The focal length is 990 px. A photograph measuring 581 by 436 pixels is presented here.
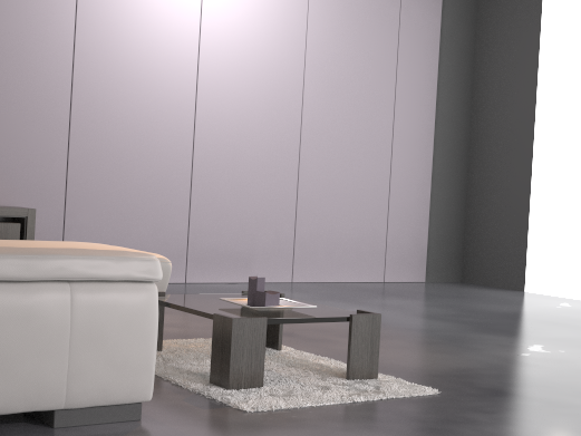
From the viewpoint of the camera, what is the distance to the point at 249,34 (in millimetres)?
8175

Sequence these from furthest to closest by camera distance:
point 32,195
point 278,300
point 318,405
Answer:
point 32,195 → point 278,300 → point 318,405

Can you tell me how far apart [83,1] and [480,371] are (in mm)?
4451

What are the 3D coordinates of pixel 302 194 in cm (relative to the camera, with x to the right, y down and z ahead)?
(11, -20, 854)

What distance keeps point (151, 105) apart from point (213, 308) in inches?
155

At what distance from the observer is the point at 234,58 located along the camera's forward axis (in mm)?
8119

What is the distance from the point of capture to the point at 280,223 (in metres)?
8.43

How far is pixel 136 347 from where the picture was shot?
3184 mm

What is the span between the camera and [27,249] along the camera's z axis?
10.1ft

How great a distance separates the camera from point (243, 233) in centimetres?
824

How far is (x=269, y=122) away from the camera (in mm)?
8319

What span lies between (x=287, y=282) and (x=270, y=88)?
1655 mm

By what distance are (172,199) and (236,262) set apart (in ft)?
2.57

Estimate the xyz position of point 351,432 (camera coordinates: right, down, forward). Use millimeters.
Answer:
(198, 690, 3186)

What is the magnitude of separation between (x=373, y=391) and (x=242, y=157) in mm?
4589

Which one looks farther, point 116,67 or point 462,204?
point 462,204

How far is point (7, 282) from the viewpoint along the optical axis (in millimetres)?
2998

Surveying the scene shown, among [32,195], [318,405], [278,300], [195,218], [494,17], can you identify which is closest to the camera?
[318,405]

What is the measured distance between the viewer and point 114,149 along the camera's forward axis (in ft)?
25.0

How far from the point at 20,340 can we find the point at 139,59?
4.97 metres

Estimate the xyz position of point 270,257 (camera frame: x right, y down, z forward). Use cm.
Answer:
(-16, 33, 839)

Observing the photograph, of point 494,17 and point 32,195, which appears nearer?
point 32,195

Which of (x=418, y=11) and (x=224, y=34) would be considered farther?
(x=418, y=11)
